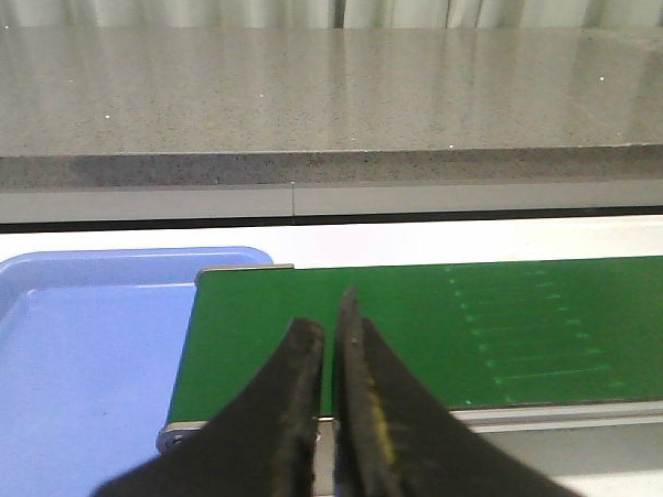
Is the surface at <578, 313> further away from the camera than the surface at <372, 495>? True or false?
true

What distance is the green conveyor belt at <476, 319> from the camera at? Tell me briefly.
Depth: 395mm.

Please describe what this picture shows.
A flat green surface with metal edging lies beside a blue tray, with a speckled stone slab behind them and a blurry dark gripper in the foreground.

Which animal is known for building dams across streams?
The beaver

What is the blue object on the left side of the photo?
It appears to be a shallow tray with a raised rim.

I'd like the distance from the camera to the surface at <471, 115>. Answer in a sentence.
It's about 671mm away.

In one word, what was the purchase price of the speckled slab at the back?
Unknown

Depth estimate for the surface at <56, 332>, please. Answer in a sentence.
It's about 479mm away.

